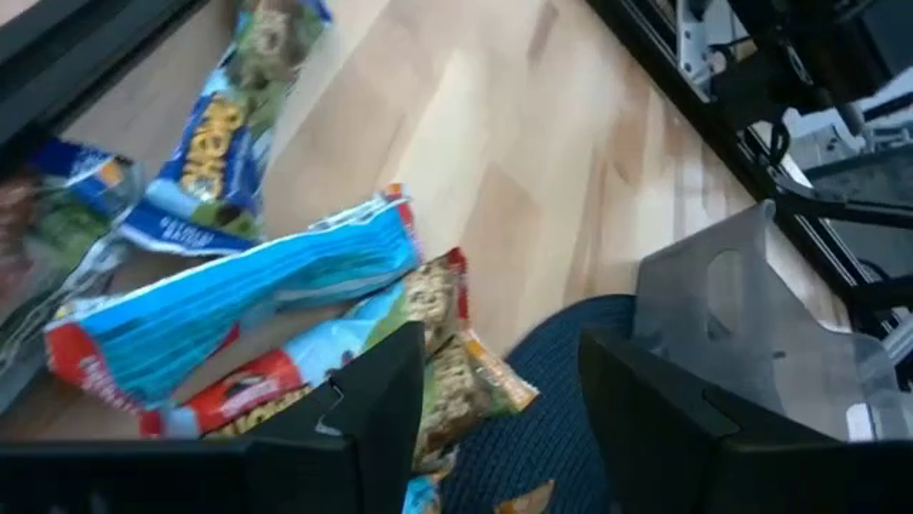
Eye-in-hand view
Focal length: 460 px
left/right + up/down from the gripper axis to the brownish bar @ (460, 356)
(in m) Left by 0.011 meters, down by 0.041 meters.
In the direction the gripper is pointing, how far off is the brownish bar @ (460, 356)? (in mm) 61 millimeters.
